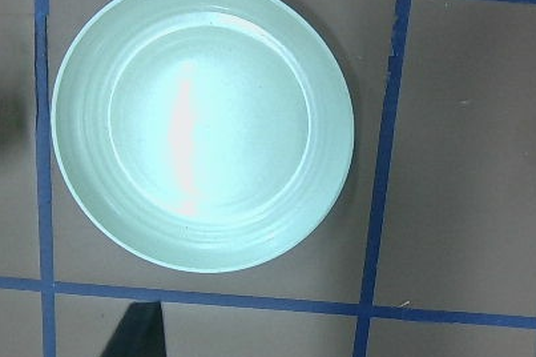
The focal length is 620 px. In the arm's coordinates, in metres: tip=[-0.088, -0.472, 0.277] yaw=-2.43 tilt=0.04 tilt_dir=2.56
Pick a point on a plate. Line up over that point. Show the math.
Plate: pixel (202, 121)
Going straight down, the gripper lands at: (326, 121)
Gap right in the picture ≈ -0.084 m
Gap up in the picture ≈ 0.000 m
Picture right, in the arm's axes = (cos(yaw), sin(yaw)) = (cos(-2.43), sin(-2.43)) = (-0.757, -0.653)
Picture up, in the arm's axes = (-sin(yaw), cos(yaw)) = (0.653, -0.757)
Move = gap right × picture right + gap up × picture up = -0.084 × (-0.757, -0.653) + 0.000 × (0.653, -0.757) = (0.064, 0.055) m
Target = tip + move = (-0.088, -0.472) + (0.064, 0.055) = (-0.024, -0.417) m
Length of the move = √(0.064² + 0.055²) = 0.084 m
Lined up before the move (within 0.02 m)? 0.084 ≥ 0.02, so no
